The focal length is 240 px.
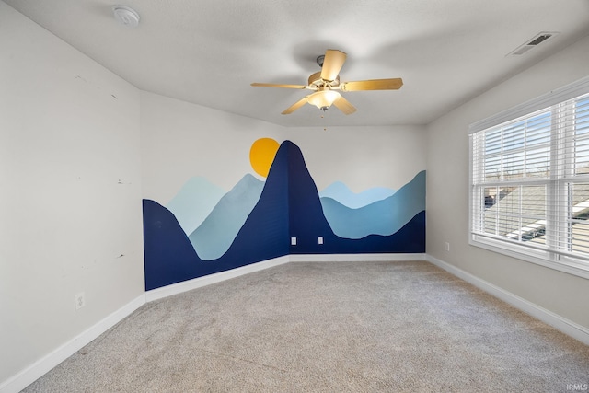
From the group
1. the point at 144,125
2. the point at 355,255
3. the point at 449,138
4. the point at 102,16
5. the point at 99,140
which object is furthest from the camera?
the point at 355,255

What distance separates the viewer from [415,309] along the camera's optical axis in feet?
7.72

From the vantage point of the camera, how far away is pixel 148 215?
2.66 metres

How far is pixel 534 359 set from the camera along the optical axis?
1.63m

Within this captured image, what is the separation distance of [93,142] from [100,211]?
598 mm

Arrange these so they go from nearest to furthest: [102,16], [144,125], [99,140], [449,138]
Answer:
[102,16]
[99,140]
[144,125]
[449,138]

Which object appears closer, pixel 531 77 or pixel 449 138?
pixel 531 77

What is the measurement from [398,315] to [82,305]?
2736mm

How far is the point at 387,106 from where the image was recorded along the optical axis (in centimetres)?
310

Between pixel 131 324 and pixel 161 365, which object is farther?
pixel 131 324

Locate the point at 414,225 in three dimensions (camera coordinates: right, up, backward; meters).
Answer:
(2.07, -0.51, -4.05)

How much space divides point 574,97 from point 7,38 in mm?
3993

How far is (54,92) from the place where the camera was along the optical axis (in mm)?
1711

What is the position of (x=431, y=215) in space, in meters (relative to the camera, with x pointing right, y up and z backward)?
(2.26, -0.32, -3.89)

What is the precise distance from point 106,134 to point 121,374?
6.31ft

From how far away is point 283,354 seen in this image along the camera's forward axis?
1709 millimetres

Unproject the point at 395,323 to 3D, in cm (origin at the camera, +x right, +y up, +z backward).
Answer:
(90, -114, -211)

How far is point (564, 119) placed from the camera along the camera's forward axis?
1971 mm

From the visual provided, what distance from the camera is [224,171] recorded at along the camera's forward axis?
3305 mm

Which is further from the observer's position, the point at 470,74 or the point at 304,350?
the point at 470,74

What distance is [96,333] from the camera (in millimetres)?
1969

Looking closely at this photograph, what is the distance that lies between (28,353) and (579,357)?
369 cm

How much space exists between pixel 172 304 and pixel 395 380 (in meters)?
2.23
